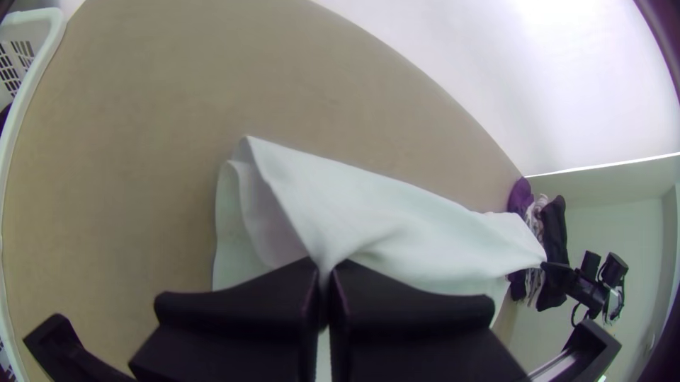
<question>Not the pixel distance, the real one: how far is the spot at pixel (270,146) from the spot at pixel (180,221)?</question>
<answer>Looks like 8.9 cm.</answer>
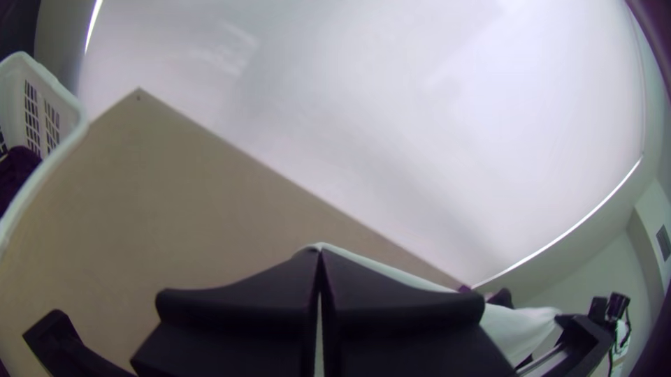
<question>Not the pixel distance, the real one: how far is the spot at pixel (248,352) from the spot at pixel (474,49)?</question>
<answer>Looks like 53.1 cm.</answer>
